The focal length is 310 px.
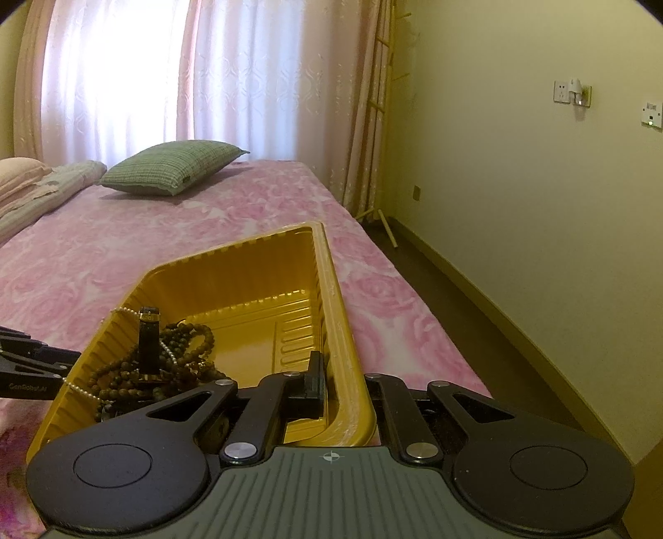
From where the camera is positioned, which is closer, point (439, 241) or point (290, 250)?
point (290, 250)

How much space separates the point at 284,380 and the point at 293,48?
79.52 inches

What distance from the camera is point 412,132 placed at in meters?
1.823

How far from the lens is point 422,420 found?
68mm

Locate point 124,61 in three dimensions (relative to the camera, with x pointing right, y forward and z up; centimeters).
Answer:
(-131.0, 122.0, 141.4)

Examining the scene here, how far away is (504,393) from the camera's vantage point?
97.2 centimetres

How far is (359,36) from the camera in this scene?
1458 mm

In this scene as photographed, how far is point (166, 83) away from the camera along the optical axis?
1.365m

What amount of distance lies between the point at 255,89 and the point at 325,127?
50.1 centimetres

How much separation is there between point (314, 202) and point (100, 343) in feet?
1.955

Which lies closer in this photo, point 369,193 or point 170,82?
point 170,82

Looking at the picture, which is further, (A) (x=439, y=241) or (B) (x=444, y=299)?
(A) (x=439, y=241)

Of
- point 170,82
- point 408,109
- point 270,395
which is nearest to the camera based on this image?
point 270,395

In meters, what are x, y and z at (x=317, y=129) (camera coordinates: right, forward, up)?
(-0.092, 1.759, 0.971)

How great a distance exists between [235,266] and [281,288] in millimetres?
50

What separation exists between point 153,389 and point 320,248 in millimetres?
155

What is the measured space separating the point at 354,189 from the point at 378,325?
1.823 m

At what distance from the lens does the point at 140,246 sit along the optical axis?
50.2 cm

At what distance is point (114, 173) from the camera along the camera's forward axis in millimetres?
802

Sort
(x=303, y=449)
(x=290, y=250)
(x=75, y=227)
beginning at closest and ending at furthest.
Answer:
1. (x=303, y=449)
2. (x=290, y=250)
3. (x=75, y=227)

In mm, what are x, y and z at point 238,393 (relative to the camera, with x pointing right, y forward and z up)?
(-28, 86, -32)

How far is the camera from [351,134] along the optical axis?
5.932 ft

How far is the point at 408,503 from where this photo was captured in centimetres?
4.1
